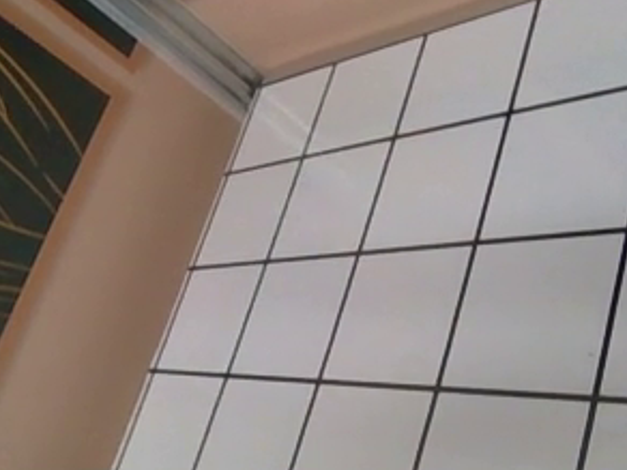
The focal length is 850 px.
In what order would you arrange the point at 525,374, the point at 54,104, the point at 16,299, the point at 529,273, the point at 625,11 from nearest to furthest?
the point at 525,374, the point at 529,273, the point at 625,11, the point at 16,299, the point at 54,104

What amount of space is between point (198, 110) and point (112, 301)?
0.733ft

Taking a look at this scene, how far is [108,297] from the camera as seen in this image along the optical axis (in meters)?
0.774

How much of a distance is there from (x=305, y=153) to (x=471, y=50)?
16.2cm

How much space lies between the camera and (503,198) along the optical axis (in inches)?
21.92

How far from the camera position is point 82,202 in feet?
2.527

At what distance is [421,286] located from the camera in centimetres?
56.4

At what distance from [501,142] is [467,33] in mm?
126

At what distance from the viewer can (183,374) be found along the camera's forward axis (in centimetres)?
69.2

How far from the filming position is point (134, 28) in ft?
2.693

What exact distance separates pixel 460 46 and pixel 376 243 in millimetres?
169

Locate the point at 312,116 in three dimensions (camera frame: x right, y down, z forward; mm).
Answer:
(-2, -102, 753)

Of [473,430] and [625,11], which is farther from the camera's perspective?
[625,11]

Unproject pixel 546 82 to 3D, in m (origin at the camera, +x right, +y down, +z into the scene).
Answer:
(0.154, -0.100, 0.585)

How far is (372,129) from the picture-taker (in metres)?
0.686

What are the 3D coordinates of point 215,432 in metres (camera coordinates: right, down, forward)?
(-0.074, 0.149, 0.627)

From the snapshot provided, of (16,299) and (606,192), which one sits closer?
(606,192)

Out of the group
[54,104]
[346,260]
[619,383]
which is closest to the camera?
[619,383]

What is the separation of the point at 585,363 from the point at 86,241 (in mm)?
474

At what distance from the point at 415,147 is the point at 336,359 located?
0.171 metres

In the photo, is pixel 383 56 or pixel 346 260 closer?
pixel 346 260

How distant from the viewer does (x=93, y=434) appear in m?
0.743

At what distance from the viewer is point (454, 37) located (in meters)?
0.676
